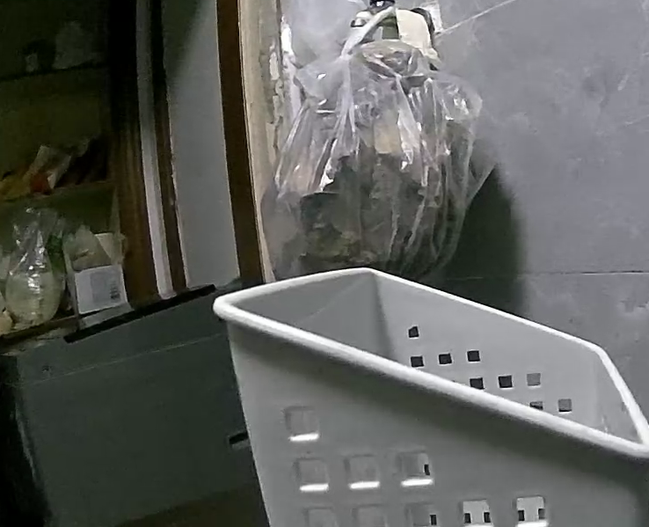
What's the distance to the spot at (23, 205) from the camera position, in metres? Approx. 1.864 m
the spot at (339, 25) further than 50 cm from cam Yes
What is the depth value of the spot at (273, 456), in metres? Approx. 0.113 m
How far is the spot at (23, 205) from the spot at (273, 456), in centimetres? Approx. 199.1 cm
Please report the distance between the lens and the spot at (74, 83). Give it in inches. Approx. 76.1 in
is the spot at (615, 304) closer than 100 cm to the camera Yes
